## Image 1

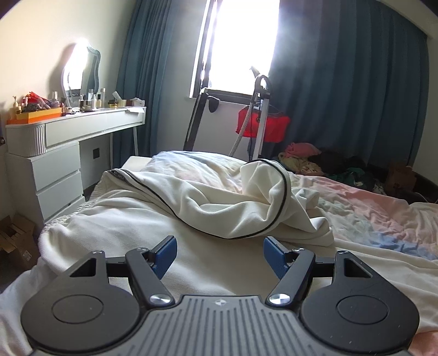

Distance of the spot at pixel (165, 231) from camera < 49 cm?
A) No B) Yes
B)
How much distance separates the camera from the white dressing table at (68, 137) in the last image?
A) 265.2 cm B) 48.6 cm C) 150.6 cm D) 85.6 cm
D)
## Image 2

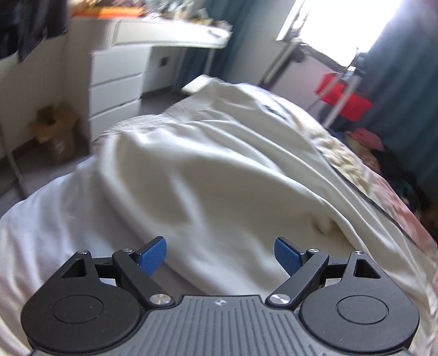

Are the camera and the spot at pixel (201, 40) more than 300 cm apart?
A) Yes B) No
B)
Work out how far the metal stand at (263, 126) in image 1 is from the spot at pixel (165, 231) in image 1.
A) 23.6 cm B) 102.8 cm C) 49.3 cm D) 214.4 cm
B)
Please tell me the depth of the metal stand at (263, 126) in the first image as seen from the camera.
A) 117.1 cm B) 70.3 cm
A)
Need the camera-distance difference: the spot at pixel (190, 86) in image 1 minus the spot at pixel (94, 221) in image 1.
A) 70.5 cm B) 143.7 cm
B)
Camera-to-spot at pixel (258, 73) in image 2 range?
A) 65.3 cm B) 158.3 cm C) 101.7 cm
B)
